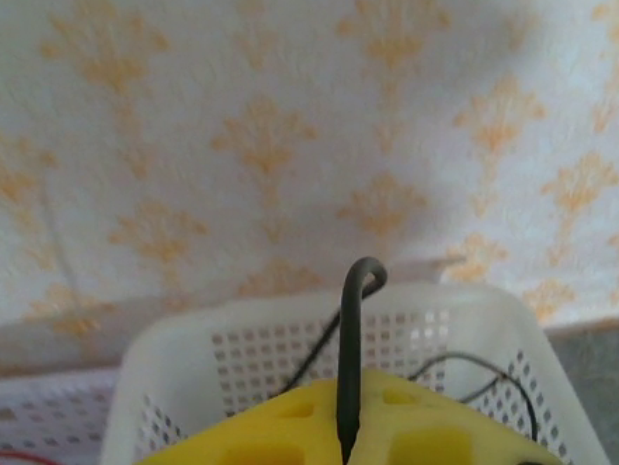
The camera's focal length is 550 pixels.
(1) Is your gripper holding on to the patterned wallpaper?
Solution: No, it isn't
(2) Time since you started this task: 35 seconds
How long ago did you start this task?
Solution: I started this task 35 seconds ago.
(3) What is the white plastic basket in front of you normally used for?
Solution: Storing or carrying things
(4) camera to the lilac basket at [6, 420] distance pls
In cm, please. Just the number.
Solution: 38.7
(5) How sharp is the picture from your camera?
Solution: Soft and rather blurry
